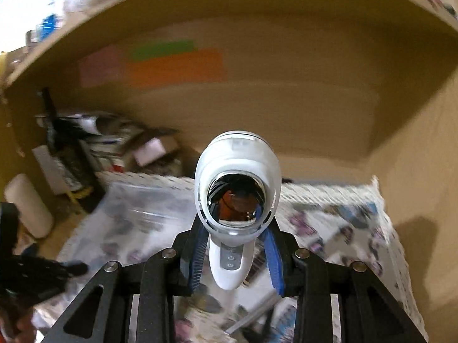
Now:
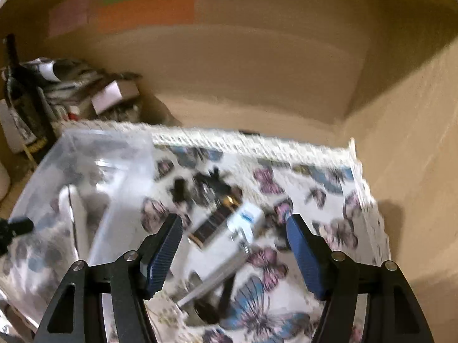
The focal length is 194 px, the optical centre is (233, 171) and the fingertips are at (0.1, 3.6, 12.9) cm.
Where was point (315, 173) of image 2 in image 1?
[343, 212]
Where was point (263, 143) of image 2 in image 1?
[296, 189]
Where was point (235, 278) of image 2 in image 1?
[275, 309]
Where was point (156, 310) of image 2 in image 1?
[207, 337]
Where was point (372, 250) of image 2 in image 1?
[395, 276]
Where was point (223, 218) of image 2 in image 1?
[265, 260]
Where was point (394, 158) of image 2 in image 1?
[412, 191]
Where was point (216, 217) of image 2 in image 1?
[259, 260]
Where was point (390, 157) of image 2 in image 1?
[408, 191]
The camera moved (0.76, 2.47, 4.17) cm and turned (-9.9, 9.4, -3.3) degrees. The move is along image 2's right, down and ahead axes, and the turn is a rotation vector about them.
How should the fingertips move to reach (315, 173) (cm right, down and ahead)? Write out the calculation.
In image 1: (343, 212)
Lens distortion: too large to triangulate
Depth by eye: about 30.6 cm
Right of the camera: about 13.8 cm
Down from the camera: about 0.4 cm
Offset = (right, down, depth) - fingertips = (13.8, 0.4, 30.6) - (0.1, 3.6, 12.9) = (13.7, -3.2, 17.7) cm
Between the fingers? no
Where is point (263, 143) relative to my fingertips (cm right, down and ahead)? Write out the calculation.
In image 1: (296, 189)
Lens distortion: too large to triangulate
Depth by eye: about 32.1 cm
Right of the camera = (x - centre x) * depth / focal length = (263 - 233) * 32.1 / 194 = 5.0 cm
Down from the camera = (y - centre y) * depth / focal length = (143 - 171) * 32.1 / 194 = -4.6 cm
Offset = (right, down, depth) - fingertips = (5.0, -4.6, 32.1) - (0.1, 3.6, 12.9) = (4.9, -8.2, 19.2) cm
Between the fingers? no
